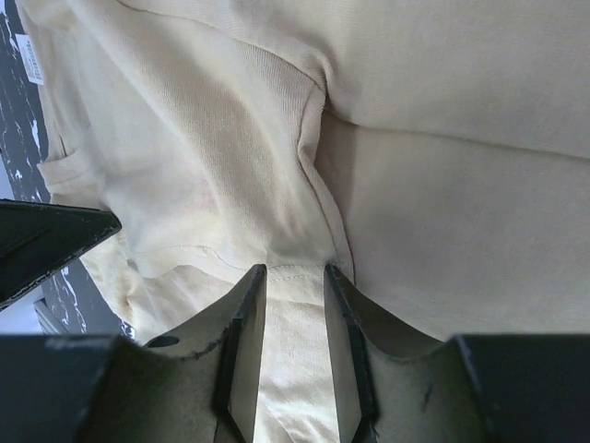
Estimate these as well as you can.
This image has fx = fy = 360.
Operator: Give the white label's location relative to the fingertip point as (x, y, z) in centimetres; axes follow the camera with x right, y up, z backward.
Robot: (-19.4, 13.9, -11.1)
